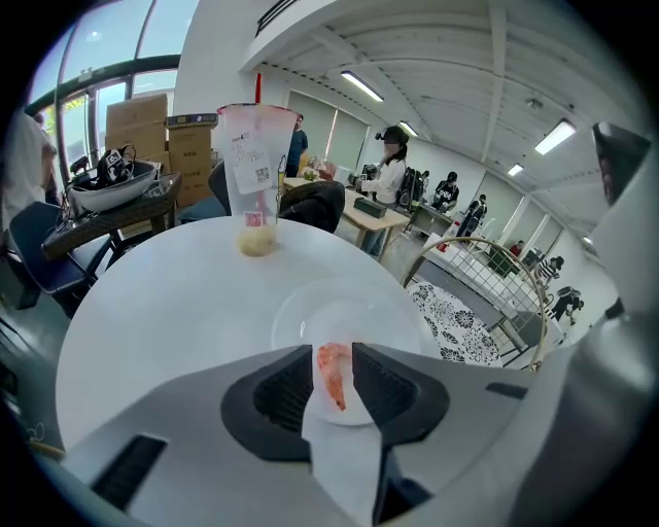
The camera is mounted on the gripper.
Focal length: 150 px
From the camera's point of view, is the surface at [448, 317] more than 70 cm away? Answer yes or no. no
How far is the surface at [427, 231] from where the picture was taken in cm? about 293.2 cm
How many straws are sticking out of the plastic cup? One straw
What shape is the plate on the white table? The plate is round.
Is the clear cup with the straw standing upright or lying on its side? Standing upright
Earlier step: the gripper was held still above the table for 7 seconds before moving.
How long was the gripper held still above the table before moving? The gripper was held still for 7 seconds.
